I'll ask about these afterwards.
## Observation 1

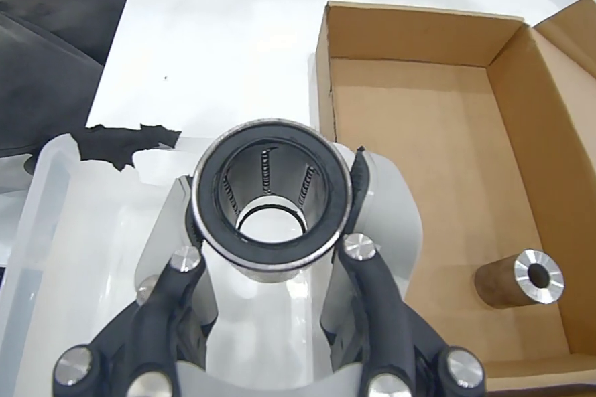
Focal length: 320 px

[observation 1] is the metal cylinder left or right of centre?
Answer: right
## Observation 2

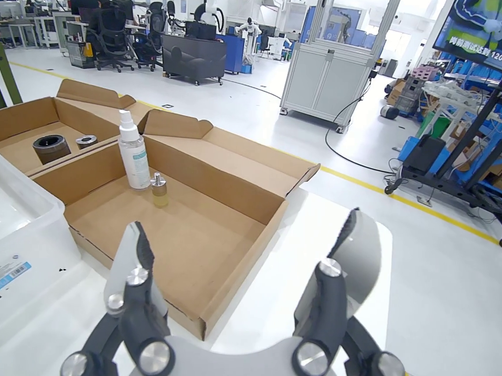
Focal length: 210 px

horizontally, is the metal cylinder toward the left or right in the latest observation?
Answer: left
